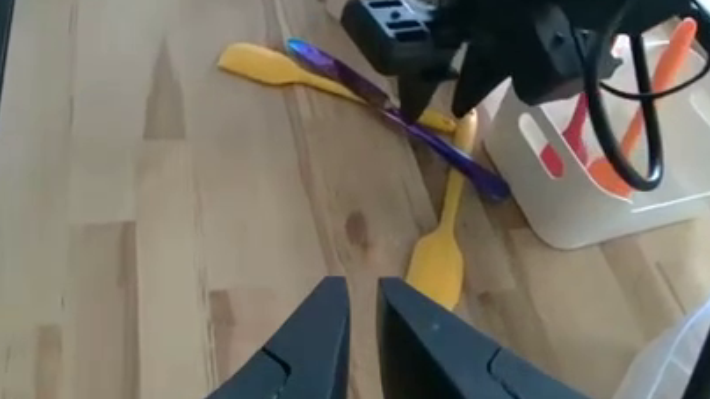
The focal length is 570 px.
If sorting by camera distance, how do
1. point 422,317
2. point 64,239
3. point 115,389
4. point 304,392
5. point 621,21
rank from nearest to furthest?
point 304,392
point 422,317
point 621,21
point 115,389
point 64,239

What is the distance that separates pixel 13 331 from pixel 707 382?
40.2 cm

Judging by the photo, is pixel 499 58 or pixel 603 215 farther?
pixel 603 215

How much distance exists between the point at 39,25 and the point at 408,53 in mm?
326

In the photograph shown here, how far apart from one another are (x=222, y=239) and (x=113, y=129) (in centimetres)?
12.4

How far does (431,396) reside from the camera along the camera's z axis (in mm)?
73

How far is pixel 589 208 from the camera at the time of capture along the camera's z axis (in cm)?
41.4

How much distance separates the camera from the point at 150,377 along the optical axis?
1.064 feet

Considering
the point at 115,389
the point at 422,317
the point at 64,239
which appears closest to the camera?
the point at 422,317

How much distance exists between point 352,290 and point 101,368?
165 millimetres

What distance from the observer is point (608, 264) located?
0.46m

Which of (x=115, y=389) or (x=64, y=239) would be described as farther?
(x=64, y=239)

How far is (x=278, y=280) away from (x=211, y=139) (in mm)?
127

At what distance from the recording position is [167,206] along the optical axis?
0.39 meters

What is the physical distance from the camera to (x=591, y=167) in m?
0.47

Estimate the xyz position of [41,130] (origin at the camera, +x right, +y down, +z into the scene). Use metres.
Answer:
(-0.228, -0.050, 0.398)

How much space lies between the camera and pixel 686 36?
1.555ft

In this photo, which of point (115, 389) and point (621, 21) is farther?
point (115, 389)

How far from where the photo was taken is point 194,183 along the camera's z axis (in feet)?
1.33

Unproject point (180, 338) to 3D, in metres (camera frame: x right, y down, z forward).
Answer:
(-0.107, 0.085, 0.341)

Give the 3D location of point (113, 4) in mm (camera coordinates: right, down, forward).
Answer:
(-215, -173, 490)

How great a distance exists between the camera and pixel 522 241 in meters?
0.45

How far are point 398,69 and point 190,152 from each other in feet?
0.59
